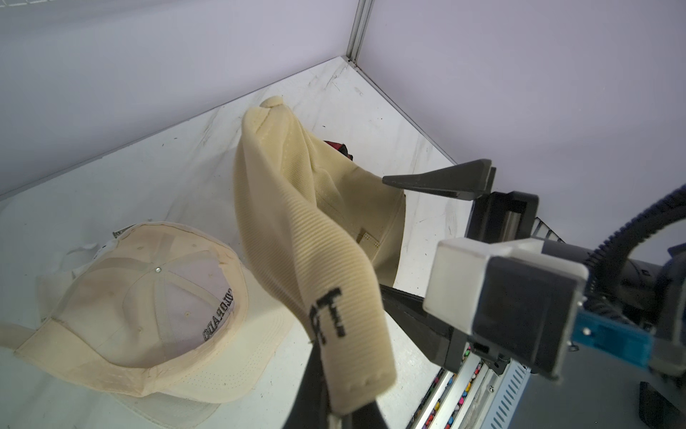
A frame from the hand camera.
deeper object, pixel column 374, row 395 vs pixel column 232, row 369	pixel column 232, row 369
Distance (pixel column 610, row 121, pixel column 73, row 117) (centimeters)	100
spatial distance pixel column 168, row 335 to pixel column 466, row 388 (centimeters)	52
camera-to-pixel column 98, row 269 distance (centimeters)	28
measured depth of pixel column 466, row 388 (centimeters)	44
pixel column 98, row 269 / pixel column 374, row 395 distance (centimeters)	37
